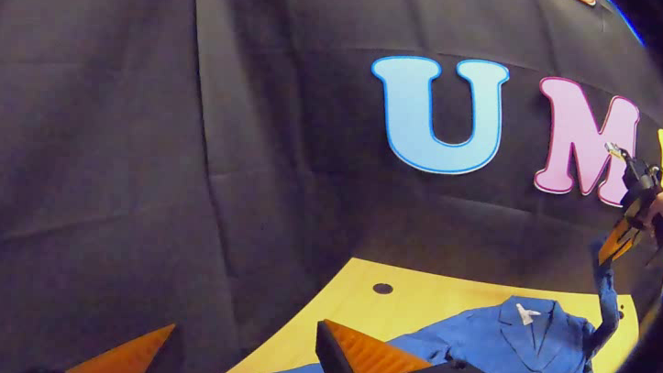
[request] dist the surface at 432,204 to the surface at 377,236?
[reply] 19.0 centimetres
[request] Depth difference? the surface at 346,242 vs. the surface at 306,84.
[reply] 12.5 centimetres
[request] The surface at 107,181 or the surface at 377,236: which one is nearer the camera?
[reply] The surface at 107,181
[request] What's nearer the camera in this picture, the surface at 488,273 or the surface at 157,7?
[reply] The surface at 157,7
